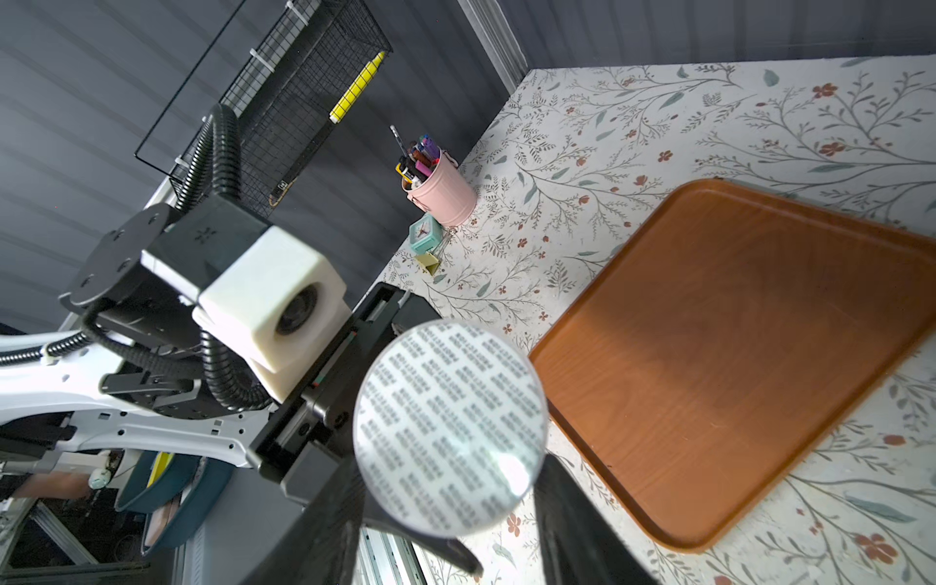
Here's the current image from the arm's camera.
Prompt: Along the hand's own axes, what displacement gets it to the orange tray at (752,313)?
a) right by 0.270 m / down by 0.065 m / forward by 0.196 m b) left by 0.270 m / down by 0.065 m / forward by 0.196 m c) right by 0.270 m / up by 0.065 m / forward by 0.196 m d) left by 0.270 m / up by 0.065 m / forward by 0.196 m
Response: a

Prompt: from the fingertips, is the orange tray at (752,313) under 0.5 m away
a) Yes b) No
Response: a

